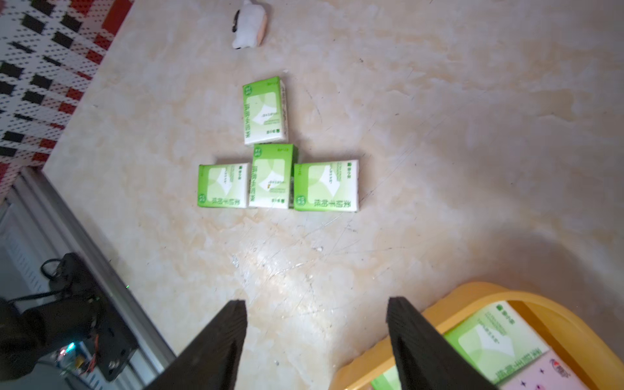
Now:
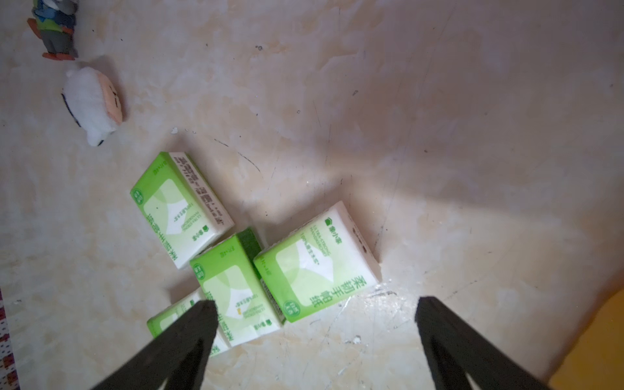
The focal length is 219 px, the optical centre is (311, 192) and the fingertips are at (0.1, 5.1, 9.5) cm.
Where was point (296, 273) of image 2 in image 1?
[316, 181]
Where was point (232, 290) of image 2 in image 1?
[272, 172]
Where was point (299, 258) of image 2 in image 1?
[322, 175]
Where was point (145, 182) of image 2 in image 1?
[257, 85]
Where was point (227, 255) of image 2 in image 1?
[281, 151]
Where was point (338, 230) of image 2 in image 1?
[351, 171]
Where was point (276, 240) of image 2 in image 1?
[311, 162]
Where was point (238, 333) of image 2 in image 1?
[259, 198]
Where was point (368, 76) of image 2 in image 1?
[408, 110]
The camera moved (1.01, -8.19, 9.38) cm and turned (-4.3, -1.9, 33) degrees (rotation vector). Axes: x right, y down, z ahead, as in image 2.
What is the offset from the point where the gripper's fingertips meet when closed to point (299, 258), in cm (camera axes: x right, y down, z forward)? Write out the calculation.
Same point in image 1: (322, 175)
Lens distortion: small
Corrected for the turn = (322, 175) rotated by (4.3, 1.9, -33) degrees = (313, 154)
Parallax in y = 154 - 258 = -104 px
Pixels from centre = 154 - 192 = -38 px
Depth = (focal length * move down - pixels from centre * move ahead) / parallax = (219 * (-8.19) - (-38) * 9.38) / (-104) = (-1793.61 - (-356.44)) / (-104) = -1437.17 / (-104) = 13.8 cm
Right of the camera ≈ -0.7 cm
Down from the camera ≈ 3.9 cm
Offset = (right, down, depth) - fingertips = (-0.7, 3.9, 13.8) - (0.1, 5.1, 9.5) = (-0.8, -1.2, 4.3) cm
Between the fingers? no
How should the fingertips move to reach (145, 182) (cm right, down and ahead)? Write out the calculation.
Same point in image 1: (257, 85)
Lens distortion: small, but non-square pixels can throw off triangulation
Estimated depth ≈ 17.3 cm
Right of the camera = (x - centre x) * depth / focal length = (145 - 311) * 17.3 / 219 = -13.1 cm
Down from the camera = (y - centre y) * depth / focal length = (182 - 192) * 17.3 / 219 = -0.8 cm
Offset = (right, down, depth) - fingertips = (-13.1, -0.8, 17.3) - (0.1, 5.1, 9.5) = (-13.2, -5.9, 7.8) cm
Between the fingers? no
